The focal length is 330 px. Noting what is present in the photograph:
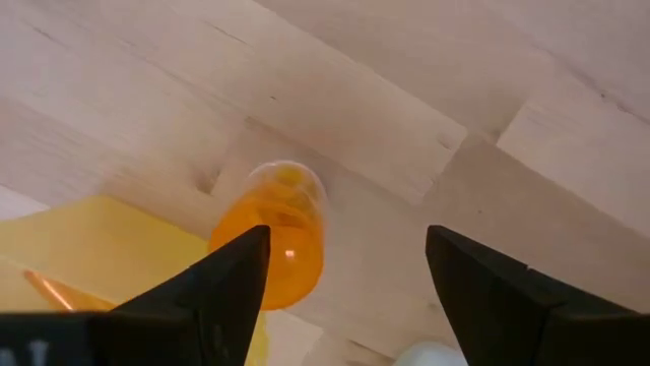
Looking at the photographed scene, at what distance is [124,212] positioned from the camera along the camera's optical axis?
0.163 meters

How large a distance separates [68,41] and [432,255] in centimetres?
17.7

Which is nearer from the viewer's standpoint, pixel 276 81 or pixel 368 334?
pixel 276 81

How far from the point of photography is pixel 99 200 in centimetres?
16.5

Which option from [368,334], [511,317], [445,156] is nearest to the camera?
[511,317]

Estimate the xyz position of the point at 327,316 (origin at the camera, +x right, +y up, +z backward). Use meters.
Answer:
(0.002, -0.080, -0.199)

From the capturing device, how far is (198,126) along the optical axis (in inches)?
6.20

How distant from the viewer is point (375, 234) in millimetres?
182

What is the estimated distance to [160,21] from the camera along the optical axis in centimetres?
14.3

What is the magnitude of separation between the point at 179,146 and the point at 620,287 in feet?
0.854

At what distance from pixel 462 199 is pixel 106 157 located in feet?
0.602

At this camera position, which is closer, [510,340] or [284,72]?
[510,340]

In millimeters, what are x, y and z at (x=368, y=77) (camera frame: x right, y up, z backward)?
(21, 50, -155)

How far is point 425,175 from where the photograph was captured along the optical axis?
0.561 ft

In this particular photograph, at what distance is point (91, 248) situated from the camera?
12.8 cm

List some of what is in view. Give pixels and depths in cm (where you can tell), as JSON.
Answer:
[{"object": "yellow bin", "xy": [71, 255]}, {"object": "orange translucent medicine bottle", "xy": [276, 229], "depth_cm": 9.9}]

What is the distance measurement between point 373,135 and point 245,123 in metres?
0.063

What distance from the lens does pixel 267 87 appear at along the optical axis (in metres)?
0.153
